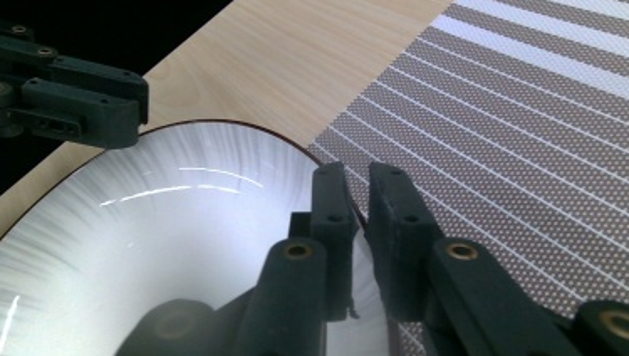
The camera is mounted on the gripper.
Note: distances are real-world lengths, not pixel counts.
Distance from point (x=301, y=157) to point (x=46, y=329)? 14cm
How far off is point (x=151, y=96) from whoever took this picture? 27cm
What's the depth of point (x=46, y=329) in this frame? 17cm
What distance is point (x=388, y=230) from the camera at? 8cm
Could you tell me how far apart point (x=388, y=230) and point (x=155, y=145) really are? 13cm
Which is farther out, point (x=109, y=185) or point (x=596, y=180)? Point (x=109, y=185)
